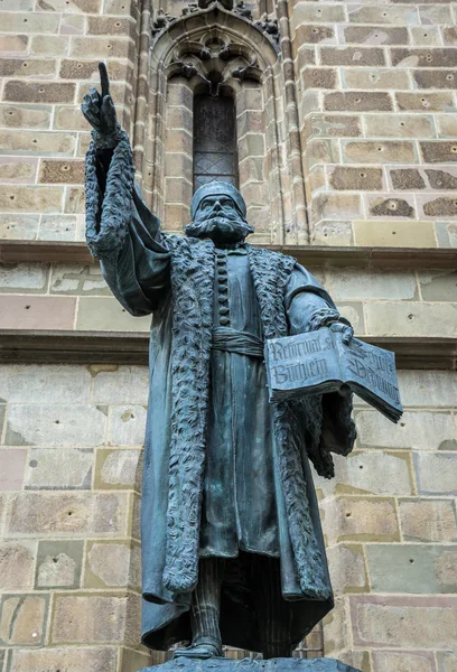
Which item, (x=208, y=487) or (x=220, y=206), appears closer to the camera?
(x=208, y=487)

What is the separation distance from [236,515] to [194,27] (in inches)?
282

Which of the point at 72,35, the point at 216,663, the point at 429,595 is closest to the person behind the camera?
the point at 216,663

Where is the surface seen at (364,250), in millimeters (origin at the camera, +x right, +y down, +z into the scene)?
(962, -605, 6863)

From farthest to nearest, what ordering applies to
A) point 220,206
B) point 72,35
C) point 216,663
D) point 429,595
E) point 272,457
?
1. point 72,35
2. point 429,595
3. point 220,206
4. point 272,457
5. point 216,663

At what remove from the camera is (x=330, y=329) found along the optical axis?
316 centimetres

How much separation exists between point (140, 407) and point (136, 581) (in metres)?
1.16

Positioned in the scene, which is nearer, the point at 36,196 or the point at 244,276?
the point at 244,276

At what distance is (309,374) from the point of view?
2975mm

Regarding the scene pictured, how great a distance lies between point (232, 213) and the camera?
3.85 m

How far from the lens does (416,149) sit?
7.80m

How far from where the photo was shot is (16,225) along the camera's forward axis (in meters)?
7.20

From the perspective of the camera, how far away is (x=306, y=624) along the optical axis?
311cm

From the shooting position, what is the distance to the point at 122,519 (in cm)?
562

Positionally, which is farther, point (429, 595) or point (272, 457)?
point (429, 595)

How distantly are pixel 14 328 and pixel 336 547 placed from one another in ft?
8.20

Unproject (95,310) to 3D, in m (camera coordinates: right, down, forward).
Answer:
(-0.90, -0.17, 6.62)

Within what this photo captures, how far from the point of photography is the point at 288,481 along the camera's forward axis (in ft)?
10.1

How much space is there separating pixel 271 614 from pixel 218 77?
694cm

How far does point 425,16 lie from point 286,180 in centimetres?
214

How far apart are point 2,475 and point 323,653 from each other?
83.3 inches

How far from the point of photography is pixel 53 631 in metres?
5.20

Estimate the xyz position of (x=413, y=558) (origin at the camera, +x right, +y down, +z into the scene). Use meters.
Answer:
(1.06, 1.27, 5.54)
